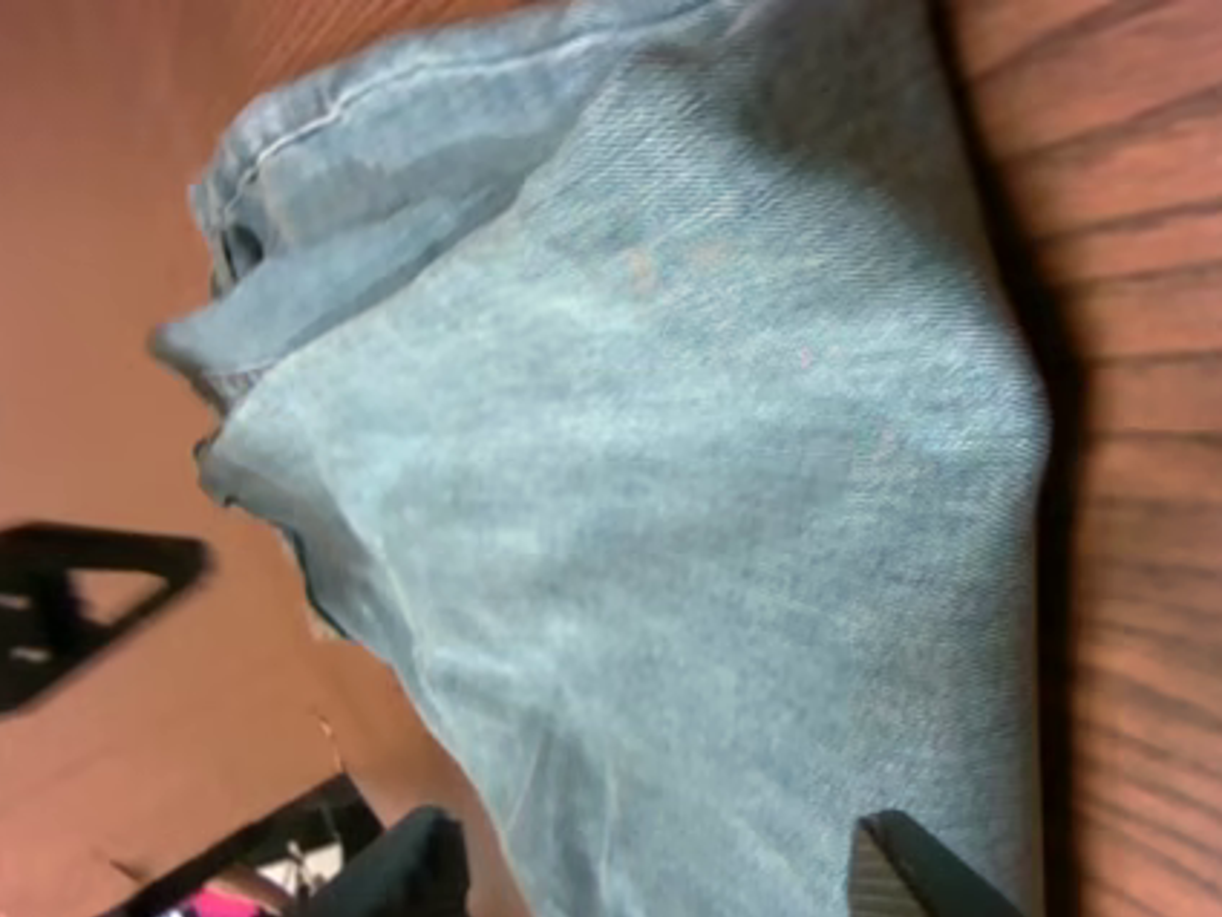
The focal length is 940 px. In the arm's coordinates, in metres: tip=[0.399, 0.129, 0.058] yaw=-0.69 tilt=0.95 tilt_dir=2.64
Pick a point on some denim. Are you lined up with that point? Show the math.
Denim: pixel (600, 356)
Where the gripper would land, going straight down: (1005, 643)
Offset right in the picture ≈ -0.089 m
Offset up in the picture ≈ 0.011 m
Picture right, in the arm's axes = (cos(yaw), sin(yaw)) = (cos(-0.69), sin(-0.69)) = (0.771, -0.637)
Picture up, in the arm's axes = (-sin(yaw), cos(yaw)) = (0.637, 0.771)
Move = offset right * picture right + offset up * picture up = -0.089 * (0.771, -0.637) + 0.011 * (0.637, 0.771) = (-0.062, 0.065) m
Target = tip + move = (0.399, 0.129) + (-0.062, 0.065) = (0.337, 0.194) m
Length of the move = sqrt((-0.062)^2 + 0.065^2) = 0.090 m
Lined up (within 0.02 m)? 0.090 >= 0.02, so no
